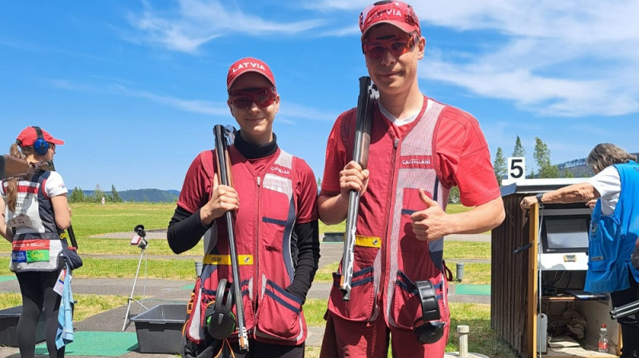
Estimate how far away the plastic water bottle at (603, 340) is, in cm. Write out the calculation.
Endpoints: (603, 323), (603, 352)
Real size ≈ 34.6 cm
Size in pixels = 352 - 323 = 29 px
Focal length ≈ 540 px
Depth = focal length × real size / size in pixels = 540 × 34.6 / 29 = 644.3 cm
